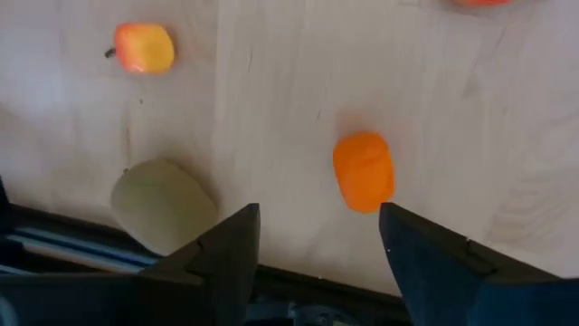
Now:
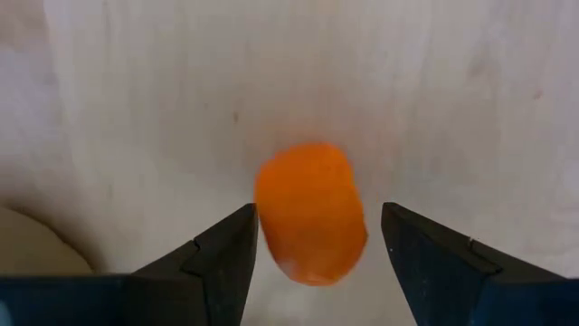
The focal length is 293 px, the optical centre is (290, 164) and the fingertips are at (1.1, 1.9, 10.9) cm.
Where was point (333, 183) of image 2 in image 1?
[377, 156]
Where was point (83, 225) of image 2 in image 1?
[213, 178]
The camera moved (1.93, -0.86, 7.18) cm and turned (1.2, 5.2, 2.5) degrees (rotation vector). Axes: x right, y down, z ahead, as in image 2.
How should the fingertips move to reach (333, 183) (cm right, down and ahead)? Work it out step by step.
Same point in image 1: (377, 156)
Lens distortion: small
With the camera's turn undone = (377, 156) rotated by (-1.2, -5.2, -2.5) degrees = (348, 159)
Disparity in y = 159 − 183 = -24 px
Pixels from centre = 159 − 164 = -5 px
Depth = (focal length × move down − pixels from centre × move ahead) / disparity = (293 × (-0.86) − (-5) × 7.18) / (-24) = (-251.98 − (-35.9)) / (-24) = -216.08 / (-24) = 9.0 cm
Right of the camera = (x − centre x) × depth / focal length = (333 − 290) × 9.0 / 293 = 1.3 cm
Down from the camera = (y − centre y) × depth / focal length = (183 − 164) × 9.0 / 293 = 0.6 cm
Offset = (right, down, depth) − fingertips = (1.3, 0.6, 9.0) − (1.1, 1.9, 10.9) = (0.2, -1.3, -1.9) cm
Between the fingers? no
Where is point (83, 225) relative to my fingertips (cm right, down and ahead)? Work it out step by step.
Same point in image 1: (213, 178)
Lens distortion: small
With the camera's turn undone = (213, 178) rotated by (-1.2, -5.2, -2.5) degrees = (185, 189)
Disparity in x = 185 − 83 = 102 px
Pixels from centre = 185 − 290 = -105 px
Depth = (focal length × move right − pixels from centre × move ahead) / disparity = (293 × 1.93 − (-105) × 7.18) / 102 = (565.49 − (-753.9)) / 102 = 1319.39 / 102 = 12.9 cm
Right of the camera = (x − centre x) × depth / focal length = (83 − 290) × 12.9 / 293 = -9.1 cm
Down from the camera = (y − centre y) × depth / focal length = (225 − 164) × 12.9 / 293 = 2.7 cm
Offset = (right, down, depth) − fingertips = (-9.1, 2.7, 12.9) − (1.1, 1.9, 10.9) = (-10.2, 0.8, 2.0) cm
Between the fingers? no
